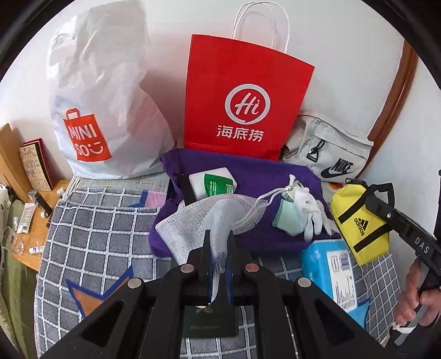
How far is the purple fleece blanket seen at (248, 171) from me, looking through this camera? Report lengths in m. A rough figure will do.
0.37 meters
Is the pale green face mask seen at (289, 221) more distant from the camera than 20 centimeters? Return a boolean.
true
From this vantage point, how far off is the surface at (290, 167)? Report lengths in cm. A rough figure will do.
39 centimeters
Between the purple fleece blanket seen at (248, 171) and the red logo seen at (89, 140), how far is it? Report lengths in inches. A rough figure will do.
13 inches
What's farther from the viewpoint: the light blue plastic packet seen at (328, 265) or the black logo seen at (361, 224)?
the light blue plastic packet
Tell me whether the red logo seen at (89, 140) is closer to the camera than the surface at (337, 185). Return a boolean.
true
